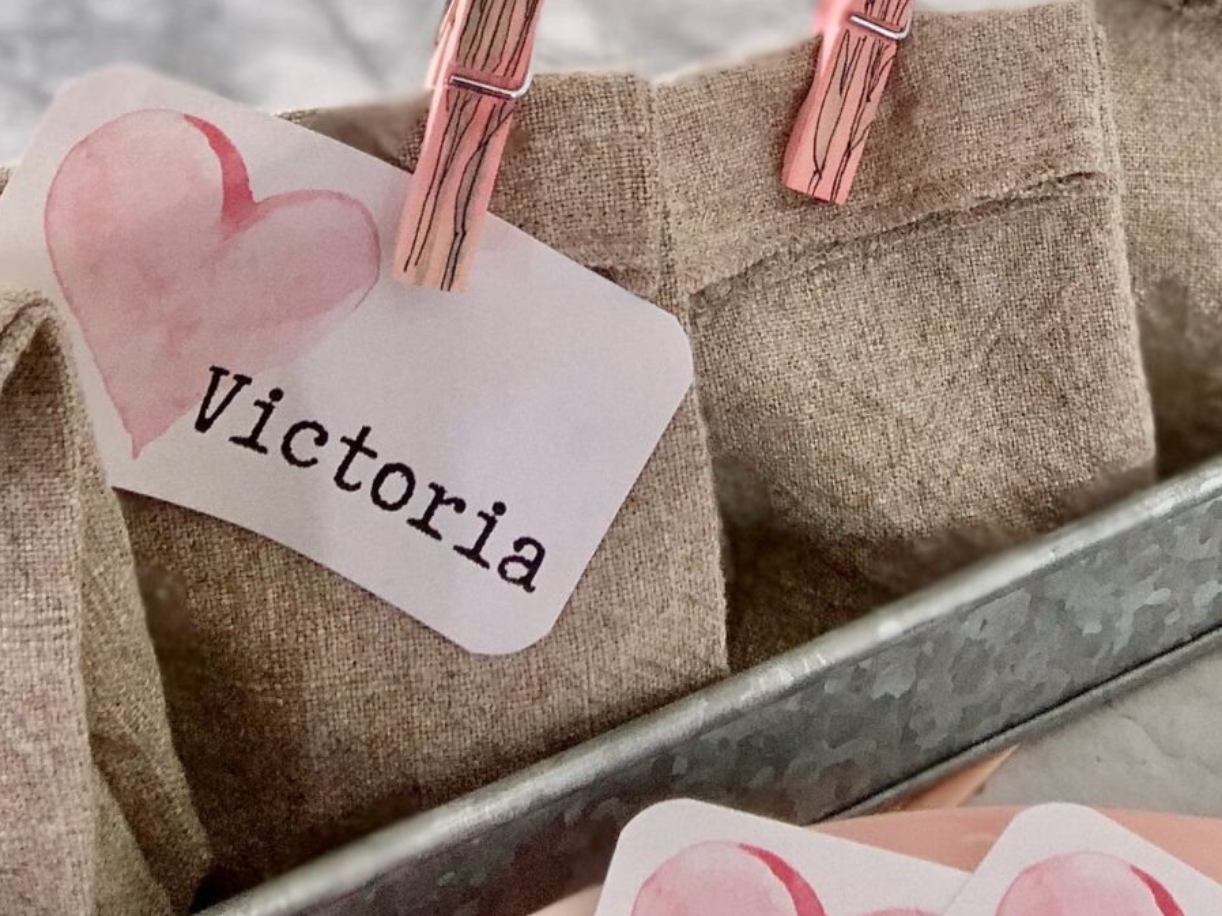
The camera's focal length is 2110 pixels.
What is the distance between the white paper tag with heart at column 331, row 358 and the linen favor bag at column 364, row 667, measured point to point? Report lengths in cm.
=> The linen favor bag at column 364, row 667 lies at a distance from the white paper tag with heart at column 331, row 358 of about 3.9 cm.
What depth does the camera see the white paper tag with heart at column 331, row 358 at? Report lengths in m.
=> From the lens, the white paper tag with heart at column 331, row 358 is about 0.260 m away.
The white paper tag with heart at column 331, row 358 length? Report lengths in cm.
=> The overall length of the white paper tag with heart at column 331, row 358 works out to 9.1 cm.
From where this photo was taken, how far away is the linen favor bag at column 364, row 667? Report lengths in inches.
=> The depth of the linen favor bag at column 364, row 667 is 10.4 in.
